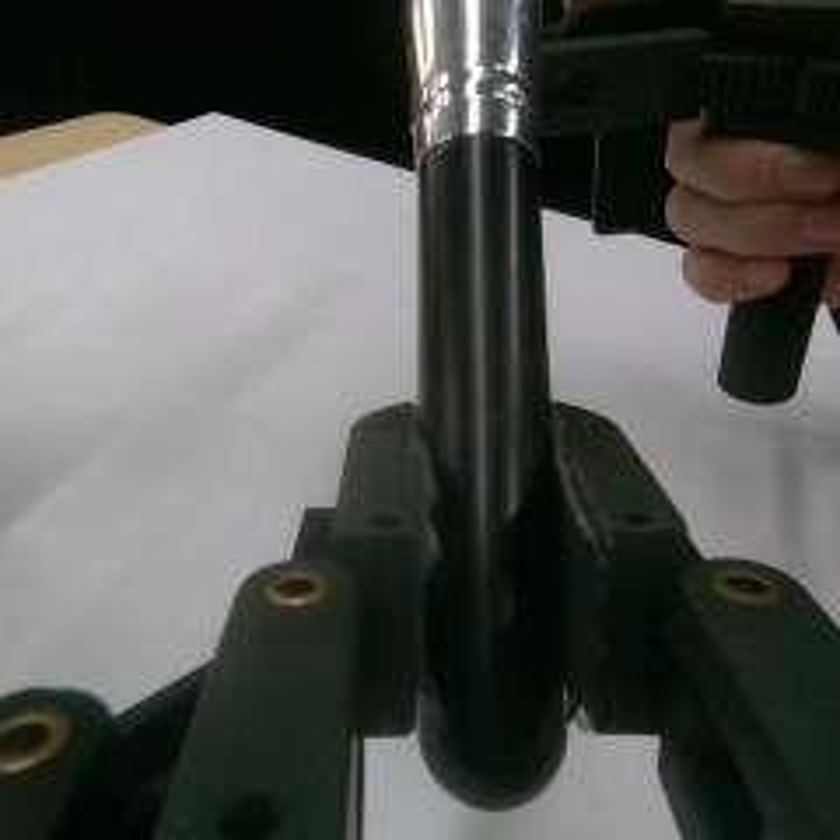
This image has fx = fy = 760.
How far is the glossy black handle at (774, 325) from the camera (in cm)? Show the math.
Actual size ≈ 2.4 cm
Opposite edges: (729, 314), (810, 335)
Apparent size = √((810 - 729)² + (335 - 314)²) = 84 px
Depth = focal length × actual size / apparent size = 760 × 2.4 / 84 = 21.7 cm
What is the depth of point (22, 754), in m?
0.057
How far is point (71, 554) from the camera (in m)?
0.228
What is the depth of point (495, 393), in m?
0.083
